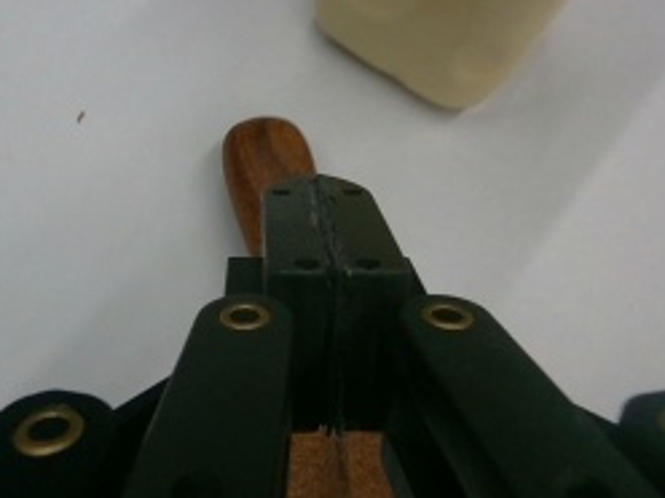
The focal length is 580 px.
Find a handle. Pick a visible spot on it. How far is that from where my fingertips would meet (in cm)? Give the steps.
Where the fingertips would meet: pixel (323, 282), depth ~ 11.2 cm
Handle: pixel (258, 159), depth ~ 19.0 cm
Ahead = object depth - fingertip depth = 19.0 - 11.2 = 7.8 cm
Right of the fingertips ~ -1.4 cm
Down from the fingertips ~ -3.6 cm
Distance = sqrt(ahead**2 + right**2 + down**2) = sqrt(7.8**2 + (-1.4)**2 + (-3.6)**2) = 8.7 cm
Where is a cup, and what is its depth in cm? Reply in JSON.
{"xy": [454, 1], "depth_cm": 17.6}
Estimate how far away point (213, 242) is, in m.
0.202
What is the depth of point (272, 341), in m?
0.071
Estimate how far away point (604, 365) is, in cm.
19.3
